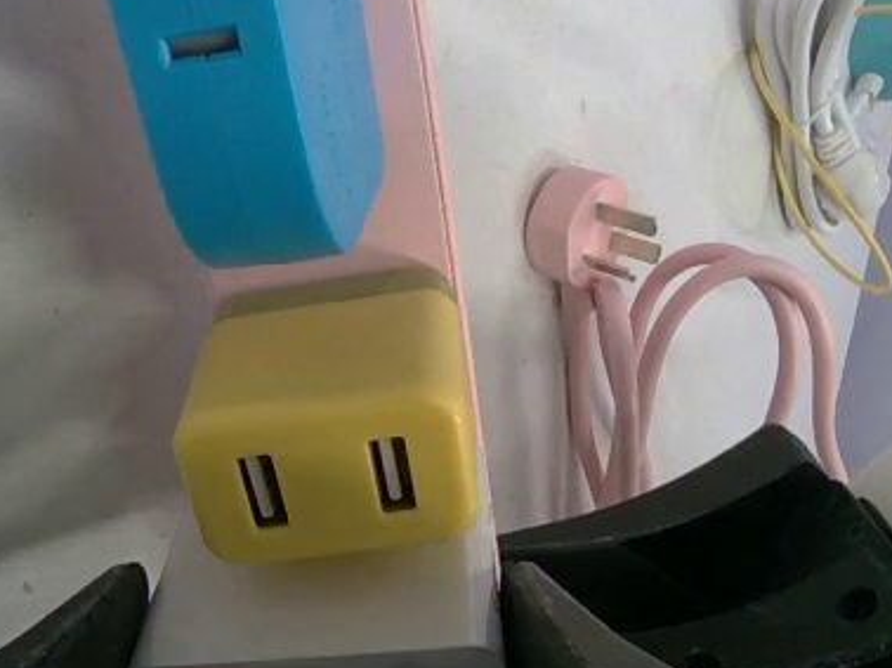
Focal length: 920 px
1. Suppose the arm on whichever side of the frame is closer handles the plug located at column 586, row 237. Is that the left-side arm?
No
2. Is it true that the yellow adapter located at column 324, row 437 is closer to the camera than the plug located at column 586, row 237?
Yes
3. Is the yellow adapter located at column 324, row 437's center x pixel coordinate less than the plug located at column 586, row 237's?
Yes
